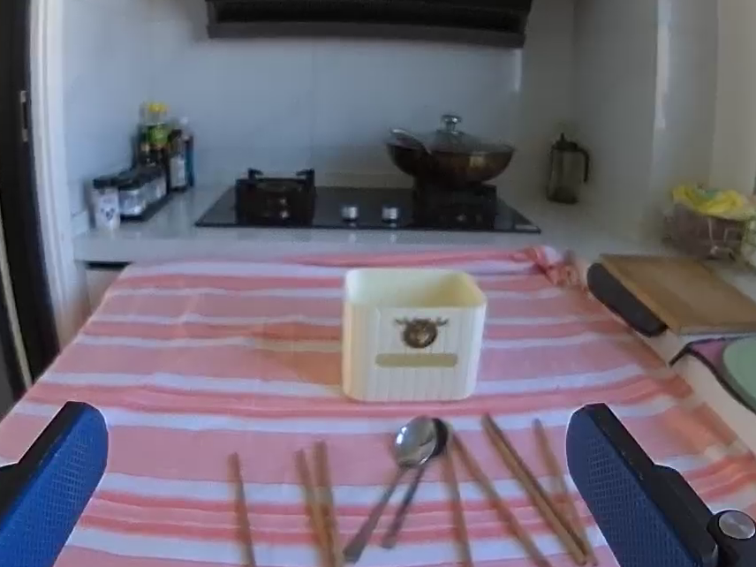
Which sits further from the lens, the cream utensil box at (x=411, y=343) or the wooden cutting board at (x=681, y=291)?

wooden cutting board

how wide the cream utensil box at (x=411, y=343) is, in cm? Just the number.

15.9

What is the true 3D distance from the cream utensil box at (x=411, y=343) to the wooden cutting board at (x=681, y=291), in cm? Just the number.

50.7

